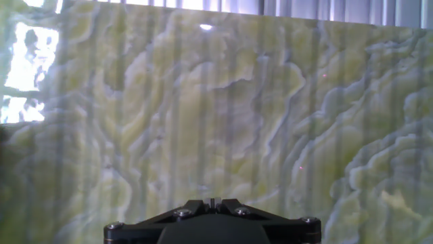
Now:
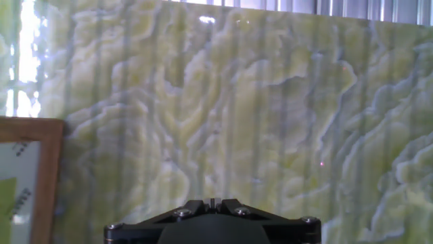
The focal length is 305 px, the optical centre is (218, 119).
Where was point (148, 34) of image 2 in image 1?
[86, 37]
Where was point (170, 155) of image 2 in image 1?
[111, 162]
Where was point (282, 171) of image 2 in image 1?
[229, 177]
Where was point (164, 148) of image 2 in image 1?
[105, 155]
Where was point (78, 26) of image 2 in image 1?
[13, 29]
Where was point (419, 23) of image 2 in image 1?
[371, 23]
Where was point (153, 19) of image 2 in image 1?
[93, 21]
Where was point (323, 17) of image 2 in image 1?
[269, 18]
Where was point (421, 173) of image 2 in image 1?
[376, 179]
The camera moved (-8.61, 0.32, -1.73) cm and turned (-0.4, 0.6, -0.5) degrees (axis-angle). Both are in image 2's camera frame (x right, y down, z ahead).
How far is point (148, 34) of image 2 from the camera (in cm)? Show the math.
Same point in image 1: (86, 37)
Lens distortion: small
Without the rotation = (86, 37) rotated by (0.4, -0.6, 0.5) degrees = (83, 33)
Disparity in x = 83 - 148 = -65 px
Pixels from centre = 83 - 218 = -135 px
Depth = (focal length * move right - pixels from centre * move ahead) / disparity = (305 * (-8.61) - (-135) * (-1.73)) / (-65) = (-2626.05 - 233.55) / (-65) = -2859.6 / (-65) = 44.0 cm
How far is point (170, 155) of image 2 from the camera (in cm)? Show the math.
Same point in image 1: (111, 162)
Lens distortion: small
Without the rotation = (111, 162) rotated by (0.4, -0.6, 0.5) degrees = (107, 159)
Disparity in x = 107 - 170 = -63 px
Pixels from centre = 107 - 218 = -111 px
Depth = (focal length * move right - pixels from centre * move ahead) / disparity = (305 * (-8.61) - (-111) * (-1.73)) / (-63) = (-2626.05 - 192.03) / (-63) = -2818.08 / (-63) = 44.7 cm
